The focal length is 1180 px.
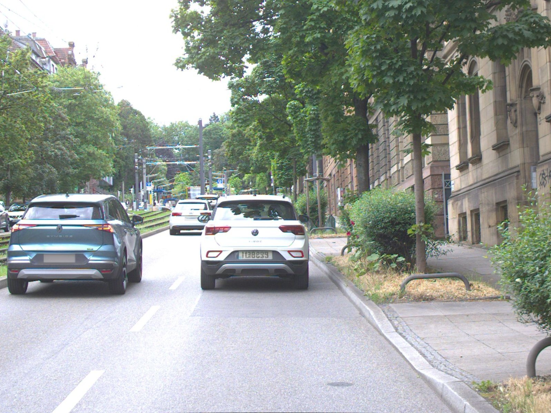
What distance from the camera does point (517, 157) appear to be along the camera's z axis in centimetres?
2399

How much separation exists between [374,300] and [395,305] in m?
0.84

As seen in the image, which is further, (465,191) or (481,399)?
(465,191)

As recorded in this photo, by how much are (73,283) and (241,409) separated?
860 centimetres

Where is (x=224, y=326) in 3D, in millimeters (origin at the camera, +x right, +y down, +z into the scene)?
(-605, 1425, 14075)

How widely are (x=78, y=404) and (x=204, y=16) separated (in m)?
17.0

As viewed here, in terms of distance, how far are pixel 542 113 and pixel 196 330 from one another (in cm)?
1124

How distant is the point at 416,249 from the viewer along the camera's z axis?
17195 mm

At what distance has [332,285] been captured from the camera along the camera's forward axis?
20.5 m

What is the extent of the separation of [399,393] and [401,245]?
311 inches

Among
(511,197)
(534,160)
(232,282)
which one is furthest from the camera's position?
(511,197)

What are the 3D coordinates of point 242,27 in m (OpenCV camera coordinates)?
(-0.68, -3.72, 24.62)

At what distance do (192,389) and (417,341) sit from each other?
3489 mm

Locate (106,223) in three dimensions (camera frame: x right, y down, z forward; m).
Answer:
(-2.44, 0.25, 17.08)

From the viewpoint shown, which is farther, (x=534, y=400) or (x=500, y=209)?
(x=500, y=209)

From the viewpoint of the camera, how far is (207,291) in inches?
765

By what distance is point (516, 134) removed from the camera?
81.7ft

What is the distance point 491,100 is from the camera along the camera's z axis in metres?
26.4

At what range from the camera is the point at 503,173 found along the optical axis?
83.6 ft

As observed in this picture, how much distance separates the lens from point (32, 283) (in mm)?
16878

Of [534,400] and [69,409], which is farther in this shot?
[69,409]

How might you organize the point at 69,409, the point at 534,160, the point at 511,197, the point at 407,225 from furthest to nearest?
1. the point at 511,197
2. the point at 534,160
3. the point at 407,225
4. the point at 69,409

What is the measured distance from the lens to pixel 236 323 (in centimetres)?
1459
